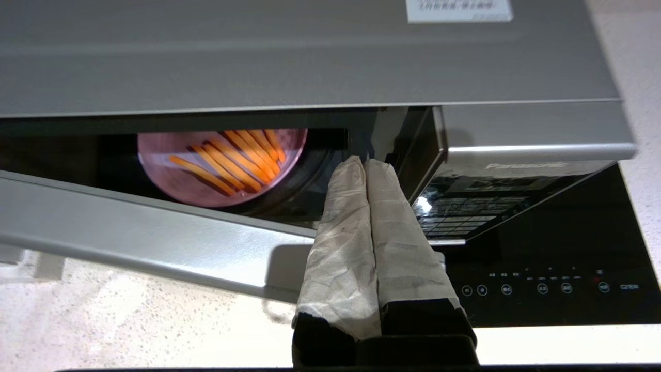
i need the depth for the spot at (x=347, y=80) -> 20.6 centimeters
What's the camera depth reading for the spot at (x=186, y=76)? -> 20.4 centimeters
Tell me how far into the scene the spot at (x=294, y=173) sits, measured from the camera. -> 40.1 centimeters
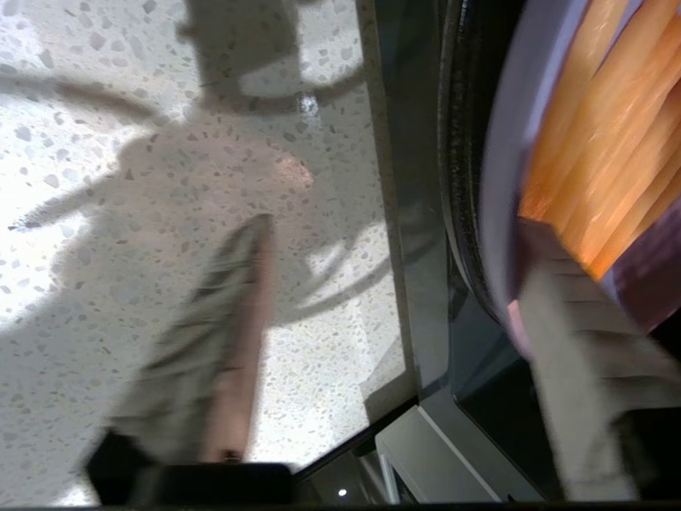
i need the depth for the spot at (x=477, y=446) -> 21.7 centimeters
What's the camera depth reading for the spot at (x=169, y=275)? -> 18.1 centimeters
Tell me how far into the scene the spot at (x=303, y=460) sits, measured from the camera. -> 29.0 centimeters
